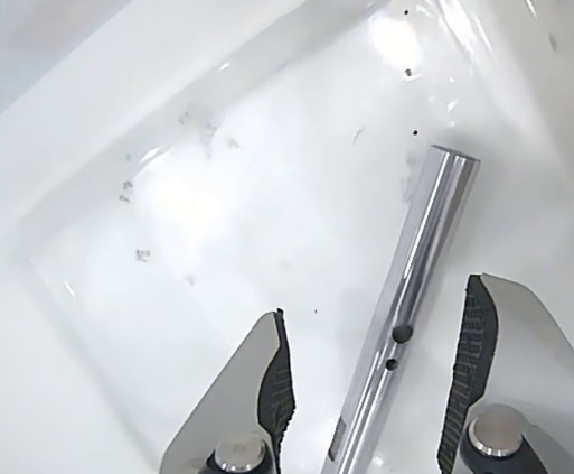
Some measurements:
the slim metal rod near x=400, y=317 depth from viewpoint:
15.3 centimeters
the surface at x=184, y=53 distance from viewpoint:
16.8 centimeters
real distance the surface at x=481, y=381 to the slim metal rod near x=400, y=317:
6.7 centimeters
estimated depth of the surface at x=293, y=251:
16.8 centimeters
